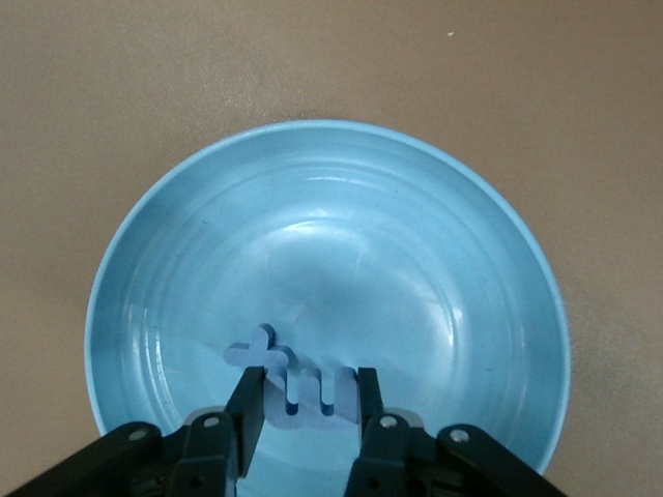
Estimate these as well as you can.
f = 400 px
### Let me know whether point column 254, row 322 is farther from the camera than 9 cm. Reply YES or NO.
YES.

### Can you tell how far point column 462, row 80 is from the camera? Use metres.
0.175 m.

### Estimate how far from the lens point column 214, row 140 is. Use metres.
0.185 m.

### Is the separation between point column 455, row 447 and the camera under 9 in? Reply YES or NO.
YES.

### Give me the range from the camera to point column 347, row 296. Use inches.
7.2 in.

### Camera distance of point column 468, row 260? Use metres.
0.172 m.

